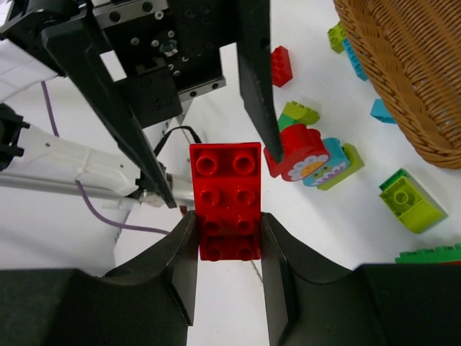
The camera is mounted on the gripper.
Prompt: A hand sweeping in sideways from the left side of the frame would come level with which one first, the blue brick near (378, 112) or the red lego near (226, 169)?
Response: the red lego

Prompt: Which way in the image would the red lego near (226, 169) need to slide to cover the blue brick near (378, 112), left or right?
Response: right

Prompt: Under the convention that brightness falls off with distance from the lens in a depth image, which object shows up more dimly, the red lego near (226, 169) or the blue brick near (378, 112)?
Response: the blue brick

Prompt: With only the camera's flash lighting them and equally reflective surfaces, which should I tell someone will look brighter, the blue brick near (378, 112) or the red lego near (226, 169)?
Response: the red lego

